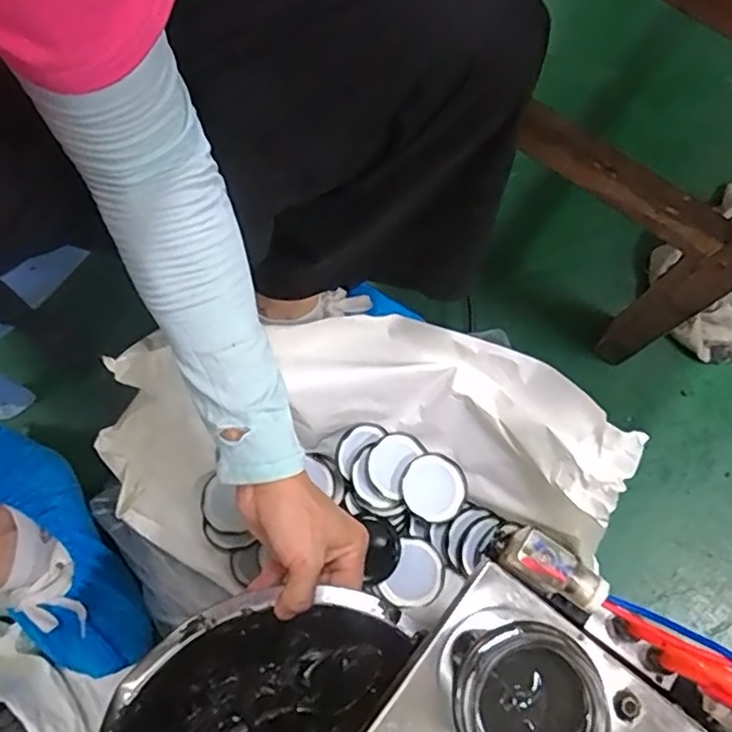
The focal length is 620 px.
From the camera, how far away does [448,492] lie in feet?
1.969

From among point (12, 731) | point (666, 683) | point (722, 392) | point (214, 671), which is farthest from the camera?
point (722, 392)

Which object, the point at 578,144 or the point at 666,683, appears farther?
the point at 578,144

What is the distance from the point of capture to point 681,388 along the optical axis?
67.3 cm

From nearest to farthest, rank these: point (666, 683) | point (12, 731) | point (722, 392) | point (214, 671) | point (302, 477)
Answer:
point (666, 683) → point (302, 477) → point (214, 671) → point (12, 731) → point (722, 392)

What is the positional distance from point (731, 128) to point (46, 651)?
0.915 metres

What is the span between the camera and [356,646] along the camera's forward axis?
0.434m

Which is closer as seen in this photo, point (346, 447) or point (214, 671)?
point (214, 671)

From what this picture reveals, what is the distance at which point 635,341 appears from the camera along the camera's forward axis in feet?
1.998

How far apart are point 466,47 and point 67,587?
0.523 meters

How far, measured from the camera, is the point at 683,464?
65.7 centimetres

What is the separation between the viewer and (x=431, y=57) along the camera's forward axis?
0.286 metres

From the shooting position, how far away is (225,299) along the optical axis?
366 millimetres

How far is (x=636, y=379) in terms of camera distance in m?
0.678

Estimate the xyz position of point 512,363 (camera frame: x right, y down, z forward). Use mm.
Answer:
(131, -2, 550)

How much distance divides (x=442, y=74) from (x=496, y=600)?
26.6cm

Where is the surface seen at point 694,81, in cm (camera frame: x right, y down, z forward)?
(38.7, -33.4, 72.5)

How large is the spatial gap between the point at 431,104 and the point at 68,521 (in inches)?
19.25

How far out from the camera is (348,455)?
600mm

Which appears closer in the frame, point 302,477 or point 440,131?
point 440,131

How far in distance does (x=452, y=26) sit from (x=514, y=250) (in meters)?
0.461

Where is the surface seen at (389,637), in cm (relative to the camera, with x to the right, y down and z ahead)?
(1.6, 18.8, 42.7)

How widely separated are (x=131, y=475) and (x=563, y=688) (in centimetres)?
46.0
